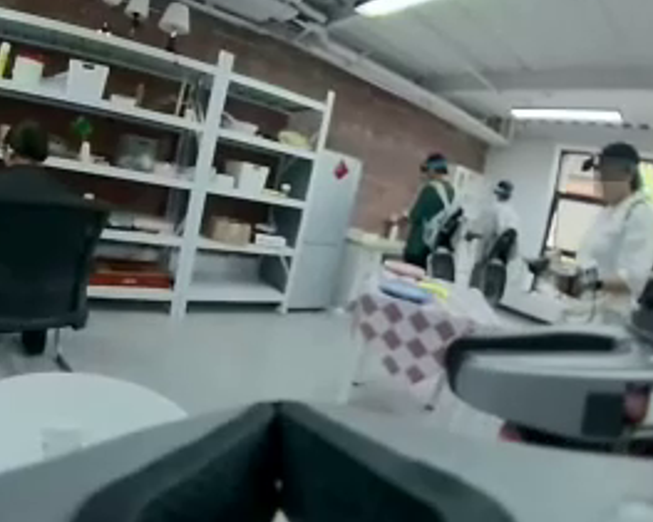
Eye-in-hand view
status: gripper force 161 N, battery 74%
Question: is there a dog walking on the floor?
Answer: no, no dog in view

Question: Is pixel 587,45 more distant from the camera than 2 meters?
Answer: Yes.

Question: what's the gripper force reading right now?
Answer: 161 N

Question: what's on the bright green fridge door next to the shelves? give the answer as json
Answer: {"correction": "the fridge is grey, not green", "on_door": "a red diamond-shaped sticker"}

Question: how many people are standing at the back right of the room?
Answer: there are three people standing there.

